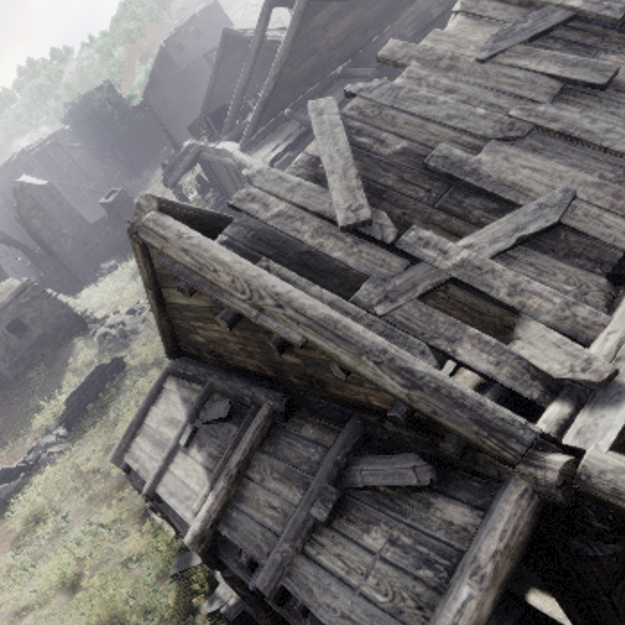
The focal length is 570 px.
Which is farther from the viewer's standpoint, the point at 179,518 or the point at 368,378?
the point at 179,518

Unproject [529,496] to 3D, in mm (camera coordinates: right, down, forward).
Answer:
(1867, 1628, 5014)

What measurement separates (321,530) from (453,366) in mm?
2474

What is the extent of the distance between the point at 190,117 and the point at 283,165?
201 ft

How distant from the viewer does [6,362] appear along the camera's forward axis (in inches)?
884

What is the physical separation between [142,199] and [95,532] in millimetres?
10378

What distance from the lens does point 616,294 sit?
6181 millimetres

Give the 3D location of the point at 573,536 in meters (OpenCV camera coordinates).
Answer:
(2.39, 2.08, 5.28)

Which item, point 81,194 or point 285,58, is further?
point 81,194

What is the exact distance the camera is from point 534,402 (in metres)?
5.57

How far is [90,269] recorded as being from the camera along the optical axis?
32996mm

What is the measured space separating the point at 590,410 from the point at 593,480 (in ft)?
2.31

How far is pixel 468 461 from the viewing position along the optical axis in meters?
5.58

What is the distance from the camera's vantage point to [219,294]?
6.77 metres

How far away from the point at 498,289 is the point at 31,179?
41.3 m

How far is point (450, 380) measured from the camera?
5575mm

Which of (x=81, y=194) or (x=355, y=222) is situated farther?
(x=81, y=194)

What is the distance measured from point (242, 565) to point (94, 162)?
6206 cm

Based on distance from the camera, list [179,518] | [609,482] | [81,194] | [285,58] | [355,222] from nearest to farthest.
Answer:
[609,482] < [355,222] < [179,518] < [285,58] < [81,194]

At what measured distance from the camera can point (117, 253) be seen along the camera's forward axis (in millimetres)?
34330

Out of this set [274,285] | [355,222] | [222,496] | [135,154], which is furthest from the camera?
[135,154]

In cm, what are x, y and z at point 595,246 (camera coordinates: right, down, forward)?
(289, -62, 652)

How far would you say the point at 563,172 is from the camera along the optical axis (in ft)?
23.4
